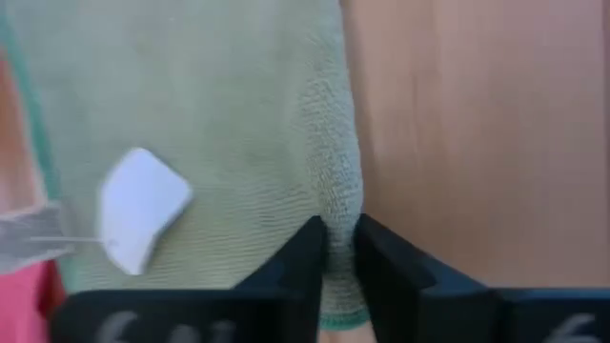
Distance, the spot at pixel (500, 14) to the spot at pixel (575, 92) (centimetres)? roughly 3.2 cm
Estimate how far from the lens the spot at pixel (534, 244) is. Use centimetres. roughly 9.8 cm
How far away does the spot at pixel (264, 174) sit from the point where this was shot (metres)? roughly 0.120 m
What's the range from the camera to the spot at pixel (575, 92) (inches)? roughly 3.6 in
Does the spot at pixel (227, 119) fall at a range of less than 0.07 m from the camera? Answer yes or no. no
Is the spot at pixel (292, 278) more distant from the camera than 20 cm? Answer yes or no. no
